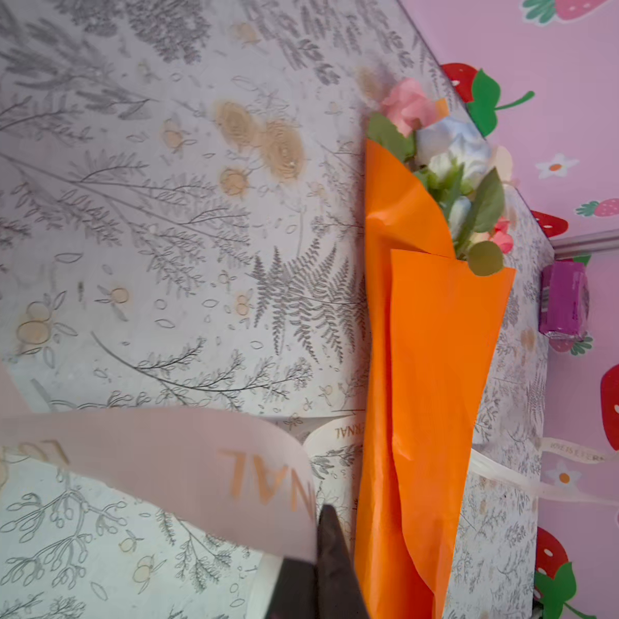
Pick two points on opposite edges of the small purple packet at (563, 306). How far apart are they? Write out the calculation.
Physical size ≈ 14.2 cm
Edges: (562, 339), (566, 261)
Size in pixels = √((566 − 562)² + (339 − 261)²) = 78 px
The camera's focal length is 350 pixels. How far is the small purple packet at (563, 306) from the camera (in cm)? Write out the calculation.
Depth = focal length × physical size ÷ size in pixels = 350 × 14.2 ÷ 78 = 63.7 cm
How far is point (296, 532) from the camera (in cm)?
7.9
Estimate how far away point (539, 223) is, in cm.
76.7
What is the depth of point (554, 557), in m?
0.701
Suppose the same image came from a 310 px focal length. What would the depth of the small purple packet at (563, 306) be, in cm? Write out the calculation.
Depth = focal length × physical size ÷ size in pixels = 310 × 14.2 ÷ 78 = 56.4 cm
